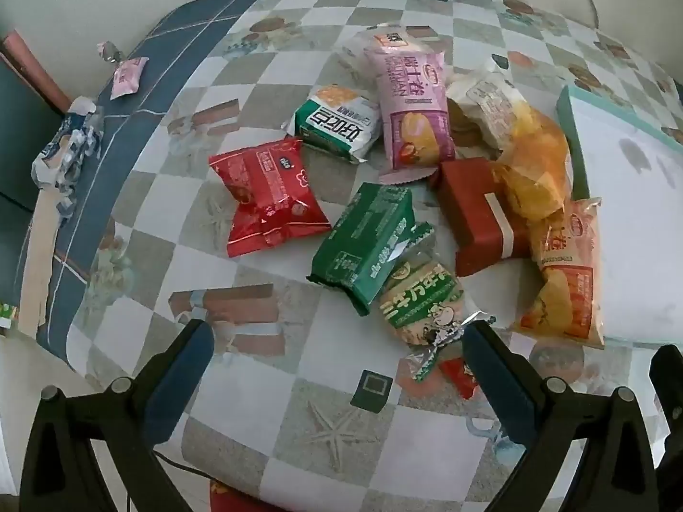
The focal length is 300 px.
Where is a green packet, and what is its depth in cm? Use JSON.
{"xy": [376, 229], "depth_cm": 16.4}
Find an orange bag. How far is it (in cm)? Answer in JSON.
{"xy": [563, 242], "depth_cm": 14.1}
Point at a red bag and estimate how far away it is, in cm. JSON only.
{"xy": [266, 177], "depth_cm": 18.6}
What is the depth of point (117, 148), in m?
0.288
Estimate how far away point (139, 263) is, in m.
0.224
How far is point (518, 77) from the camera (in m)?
0.235
